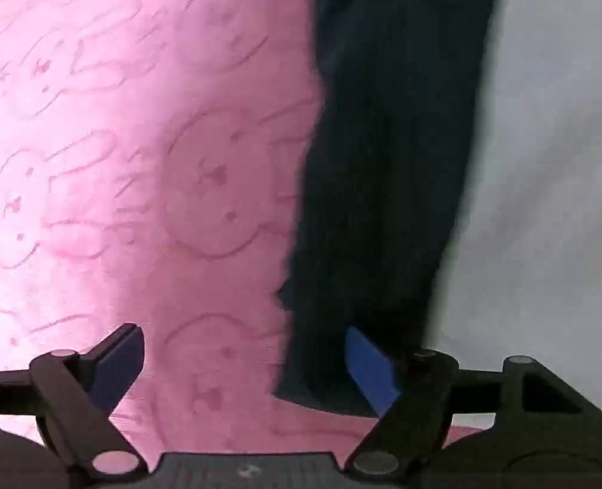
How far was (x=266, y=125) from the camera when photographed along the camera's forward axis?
19.5 cm

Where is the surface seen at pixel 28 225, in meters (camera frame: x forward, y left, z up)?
(0.206, 0.145, 0.009)

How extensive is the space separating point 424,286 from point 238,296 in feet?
0.245

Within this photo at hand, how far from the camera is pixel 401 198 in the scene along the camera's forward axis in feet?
0.499

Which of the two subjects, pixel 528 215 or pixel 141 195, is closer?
pixel 528 215

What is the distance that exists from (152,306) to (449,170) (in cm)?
13.3

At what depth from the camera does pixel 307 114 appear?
193 mm

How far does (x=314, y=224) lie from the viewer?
157mm

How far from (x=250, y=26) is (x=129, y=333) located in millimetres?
166

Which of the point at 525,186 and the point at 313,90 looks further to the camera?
the point at 313,90

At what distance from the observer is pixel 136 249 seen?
0.630 feet

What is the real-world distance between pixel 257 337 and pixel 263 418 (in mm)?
33

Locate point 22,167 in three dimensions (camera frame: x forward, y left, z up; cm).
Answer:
(21.5, 15.7, 4.3)

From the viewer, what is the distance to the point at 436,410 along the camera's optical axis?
0.077 m

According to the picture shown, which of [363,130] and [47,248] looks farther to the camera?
[47,248]

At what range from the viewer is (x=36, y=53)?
235 millimetres

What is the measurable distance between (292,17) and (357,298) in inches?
5.79

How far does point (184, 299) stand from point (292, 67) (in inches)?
4.65

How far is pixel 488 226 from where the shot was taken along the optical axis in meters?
0.149

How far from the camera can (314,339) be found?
15.1 centimetres

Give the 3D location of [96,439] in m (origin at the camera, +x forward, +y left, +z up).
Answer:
(0.063, 0.033, -0.033)
